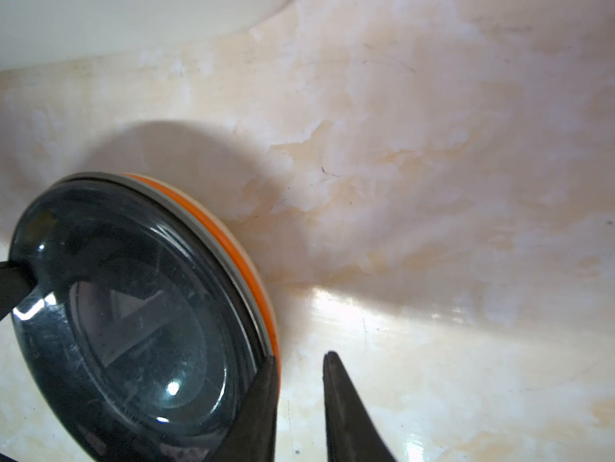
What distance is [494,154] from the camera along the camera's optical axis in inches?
3.75

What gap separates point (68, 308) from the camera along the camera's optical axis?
138 mm

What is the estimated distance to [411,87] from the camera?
96mm

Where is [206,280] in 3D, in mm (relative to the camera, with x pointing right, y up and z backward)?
(-38, -17, -97)

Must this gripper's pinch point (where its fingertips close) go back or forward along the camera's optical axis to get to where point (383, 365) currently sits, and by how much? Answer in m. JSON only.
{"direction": "forward", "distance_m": 0.032}

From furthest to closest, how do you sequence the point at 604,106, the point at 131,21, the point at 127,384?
the point at 127,384
the point at 131,21
the point at 604,106

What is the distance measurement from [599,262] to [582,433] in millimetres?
70

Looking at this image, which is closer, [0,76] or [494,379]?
[494,379]

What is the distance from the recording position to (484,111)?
0.093 metres

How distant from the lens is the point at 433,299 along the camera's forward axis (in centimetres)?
11.4

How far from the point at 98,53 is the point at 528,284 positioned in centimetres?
21.6

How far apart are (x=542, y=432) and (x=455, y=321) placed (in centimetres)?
5.9

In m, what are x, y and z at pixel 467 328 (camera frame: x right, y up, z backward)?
(0.068, -0.039, -0.114)

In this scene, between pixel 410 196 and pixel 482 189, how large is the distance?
25mm

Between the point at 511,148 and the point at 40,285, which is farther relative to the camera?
the point at 40,285

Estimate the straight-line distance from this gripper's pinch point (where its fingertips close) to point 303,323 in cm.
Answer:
3.8

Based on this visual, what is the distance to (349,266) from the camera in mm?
120

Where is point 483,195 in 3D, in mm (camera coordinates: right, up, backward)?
(67, 13, -99)

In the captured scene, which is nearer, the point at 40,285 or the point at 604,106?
the point at 604,106

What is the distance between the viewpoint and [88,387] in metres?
0.148

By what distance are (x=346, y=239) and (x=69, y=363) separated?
16.8cm

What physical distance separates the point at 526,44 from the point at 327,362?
119 millimetres

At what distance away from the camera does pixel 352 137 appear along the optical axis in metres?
0.105

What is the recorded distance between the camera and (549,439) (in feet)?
0.383

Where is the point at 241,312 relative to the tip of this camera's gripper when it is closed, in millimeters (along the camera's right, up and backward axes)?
(-21, 19, 0)

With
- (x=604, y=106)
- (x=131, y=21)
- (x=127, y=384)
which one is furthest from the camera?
(x=127, y=384)

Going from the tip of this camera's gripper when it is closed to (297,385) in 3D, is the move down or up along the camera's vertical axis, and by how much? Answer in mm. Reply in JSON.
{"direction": "down", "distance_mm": 32}
